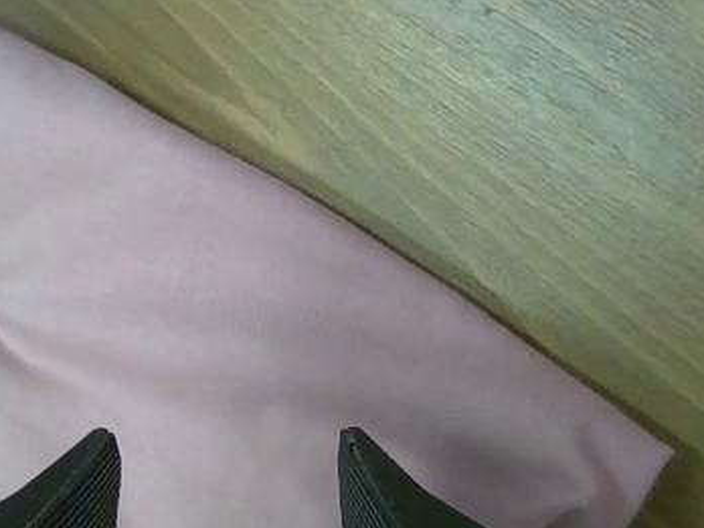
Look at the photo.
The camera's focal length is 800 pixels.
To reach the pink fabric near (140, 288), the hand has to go left.
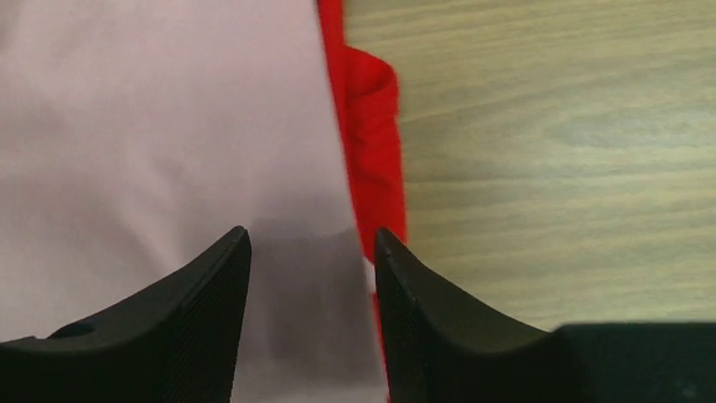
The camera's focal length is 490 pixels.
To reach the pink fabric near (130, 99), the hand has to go left.
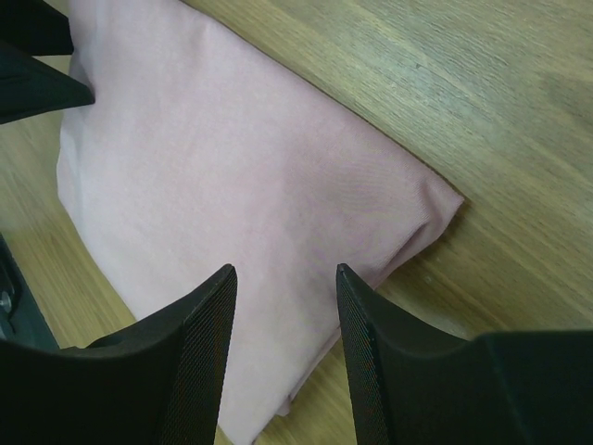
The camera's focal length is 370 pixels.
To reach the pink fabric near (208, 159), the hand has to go left.
